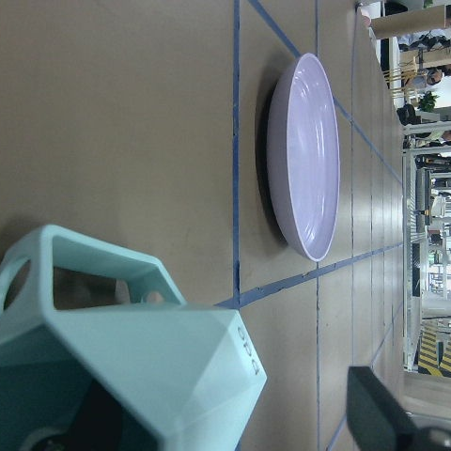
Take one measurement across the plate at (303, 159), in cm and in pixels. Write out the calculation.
Actual size ≈ 17.7 cm
Opposite edges: (303, 54), (303, 255)
Size in pixels = 255 − 54 = 201 px
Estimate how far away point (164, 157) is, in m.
0.24
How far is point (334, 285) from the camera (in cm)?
62.8
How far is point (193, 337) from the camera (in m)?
0.15
